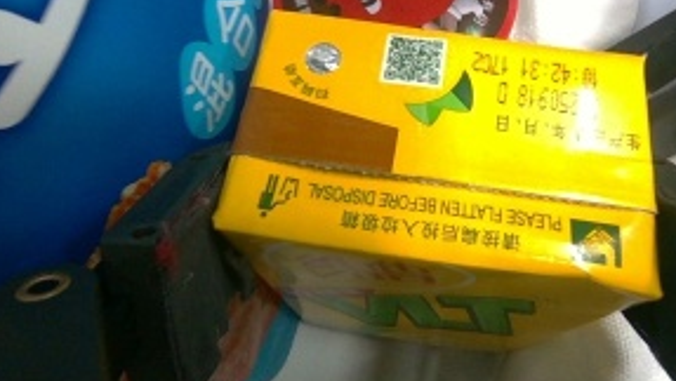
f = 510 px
> Work out whether the surface at (290, 19) or the blue snack bag near (24, 76) is the more distant one.
the surface at (290, 19)
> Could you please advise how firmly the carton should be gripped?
Gently, to avoid crushing it
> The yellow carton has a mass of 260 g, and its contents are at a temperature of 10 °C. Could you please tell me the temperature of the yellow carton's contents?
The contents of the yellow carton are at 10 °C.
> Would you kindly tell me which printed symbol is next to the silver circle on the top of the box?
A QR code
> For this image, determine the depth of the yellow drink carton near (439, 186). (Unit: centimetres)
approximately 6.9 cm
> Report the depth value at the surface at (451, 95). (Unit: centimetres)
approximately 7.3 cm
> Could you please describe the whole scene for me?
A yellow carton with green and brown markings sits in the middle of the view, with its printed text appearing upside down. A shiny blue package with white lettering is on the left, and dark gripper-like parts are at the lower left. Whitish material and part of a red, round-edged item are also visible around the carton.
